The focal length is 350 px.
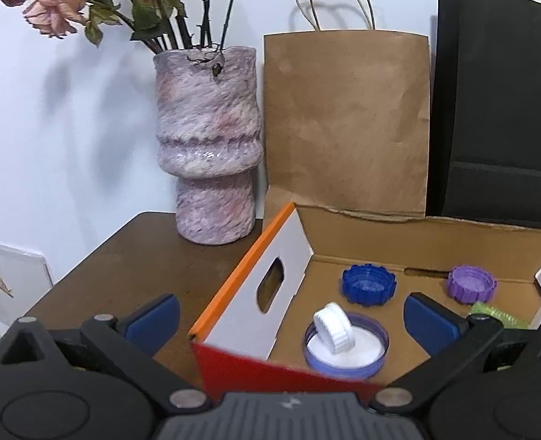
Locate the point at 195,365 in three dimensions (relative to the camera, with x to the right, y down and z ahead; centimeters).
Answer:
(-6.3, 11.9, 26.6)

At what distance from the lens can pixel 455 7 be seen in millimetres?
301

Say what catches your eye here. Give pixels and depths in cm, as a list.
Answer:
- cardboard box [435, 239]: 35.4 cm

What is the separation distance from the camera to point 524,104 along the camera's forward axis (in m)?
0.298

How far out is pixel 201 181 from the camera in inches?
16.50

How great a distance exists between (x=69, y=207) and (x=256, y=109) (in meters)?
0.469

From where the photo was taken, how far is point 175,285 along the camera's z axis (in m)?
0.370

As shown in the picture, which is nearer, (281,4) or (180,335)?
(180,335)

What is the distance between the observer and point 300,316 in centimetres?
32.0

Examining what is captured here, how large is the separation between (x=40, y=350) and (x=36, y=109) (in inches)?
27.24

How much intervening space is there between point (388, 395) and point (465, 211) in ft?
1.182

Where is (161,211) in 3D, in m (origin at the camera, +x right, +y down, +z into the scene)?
(-0.189, -0.014, 0.587)

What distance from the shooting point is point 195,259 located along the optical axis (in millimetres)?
422

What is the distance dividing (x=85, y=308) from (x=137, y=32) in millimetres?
310

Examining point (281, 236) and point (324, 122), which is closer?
point (281, 236)

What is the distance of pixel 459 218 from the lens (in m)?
0.364

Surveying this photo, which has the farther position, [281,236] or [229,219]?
[229,219]

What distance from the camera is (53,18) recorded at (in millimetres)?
263
